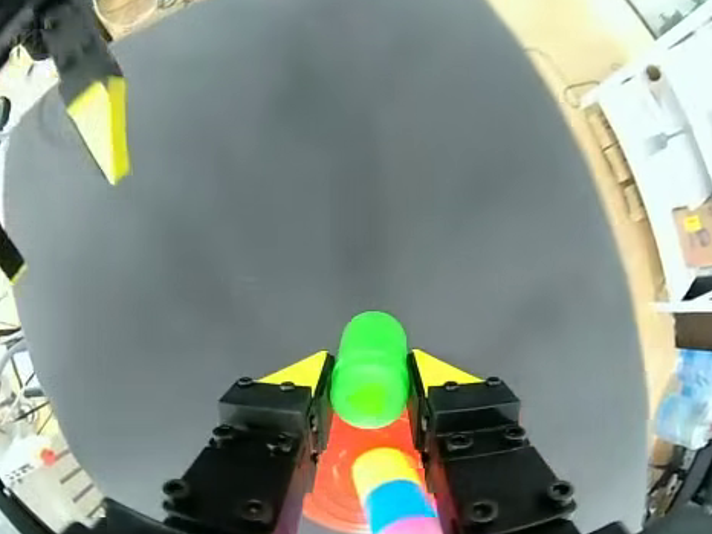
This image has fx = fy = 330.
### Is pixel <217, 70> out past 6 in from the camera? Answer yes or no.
Yes

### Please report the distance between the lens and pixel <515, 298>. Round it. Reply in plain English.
Close to 10 in.

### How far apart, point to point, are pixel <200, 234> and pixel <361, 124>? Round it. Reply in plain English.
Around 7 in.

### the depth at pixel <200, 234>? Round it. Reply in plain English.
Depth: 10 in.

